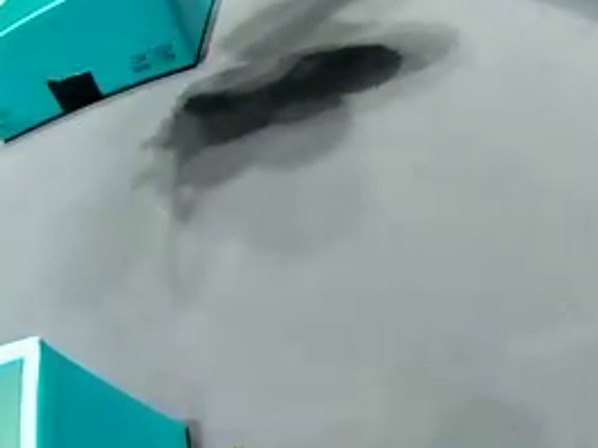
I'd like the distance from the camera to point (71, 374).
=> Depth: 192 mm.
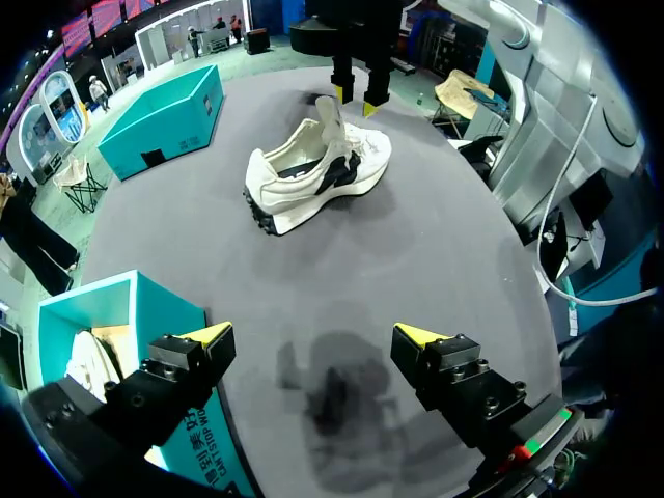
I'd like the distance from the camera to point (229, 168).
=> Depth: 393 mm.
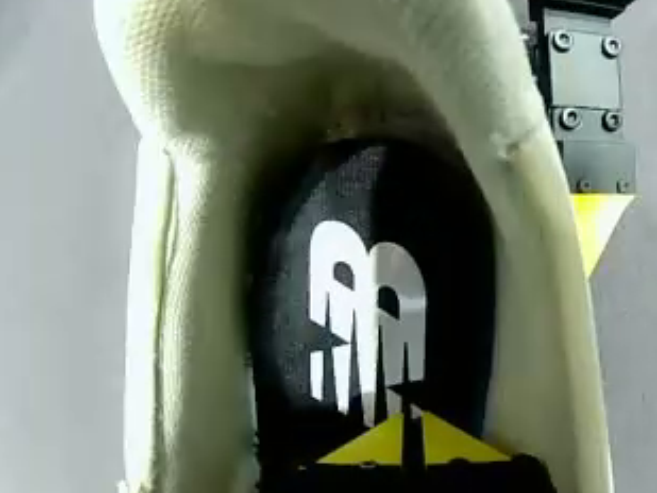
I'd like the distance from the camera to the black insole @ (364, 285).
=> Depth: 104 mm.
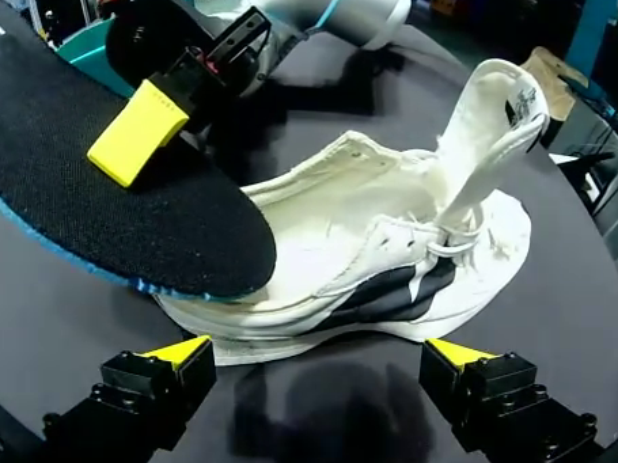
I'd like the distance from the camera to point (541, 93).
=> Depth: 80 mm.
